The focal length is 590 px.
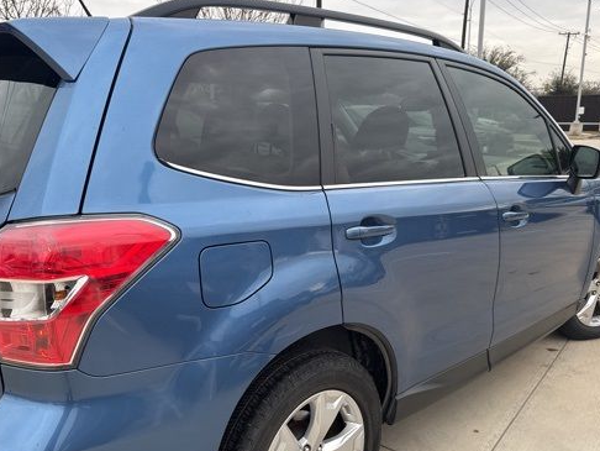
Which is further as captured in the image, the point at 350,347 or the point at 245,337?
the point at 350,347

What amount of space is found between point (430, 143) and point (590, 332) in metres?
2.38

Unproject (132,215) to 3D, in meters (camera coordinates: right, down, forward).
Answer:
(-0.43, -0.02, 1.49)

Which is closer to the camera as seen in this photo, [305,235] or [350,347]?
[305,235]

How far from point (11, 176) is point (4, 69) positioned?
439 millimetres

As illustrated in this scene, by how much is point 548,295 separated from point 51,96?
2.67 m

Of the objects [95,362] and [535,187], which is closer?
[95,362]

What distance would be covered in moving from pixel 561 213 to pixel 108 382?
8.42 ft

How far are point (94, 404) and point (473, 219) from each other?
1.69 meters

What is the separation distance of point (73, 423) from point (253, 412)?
0.54 metres

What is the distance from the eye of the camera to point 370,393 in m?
2.11

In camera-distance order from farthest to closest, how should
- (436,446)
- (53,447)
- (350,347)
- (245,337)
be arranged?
(436,446) → (350,347) → (245,337) → (53,447)

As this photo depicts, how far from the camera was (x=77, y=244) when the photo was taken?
1.42m

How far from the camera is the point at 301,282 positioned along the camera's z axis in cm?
178

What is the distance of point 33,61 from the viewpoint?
1.69 metres

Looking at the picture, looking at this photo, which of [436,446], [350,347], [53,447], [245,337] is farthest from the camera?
[436,446]

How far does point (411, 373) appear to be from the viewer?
91.9 inches

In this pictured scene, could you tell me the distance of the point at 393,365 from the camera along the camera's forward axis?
2.24m

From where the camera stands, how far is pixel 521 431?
292cm

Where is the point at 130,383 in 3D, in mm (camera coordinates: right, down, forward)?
(-426, 397, 1458)

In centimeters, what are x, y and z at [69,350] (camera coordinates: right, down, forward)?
(-56, 30, 140)

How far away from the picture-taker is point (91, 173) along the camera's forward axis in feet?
4.90

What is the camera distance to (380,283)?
2.06 m
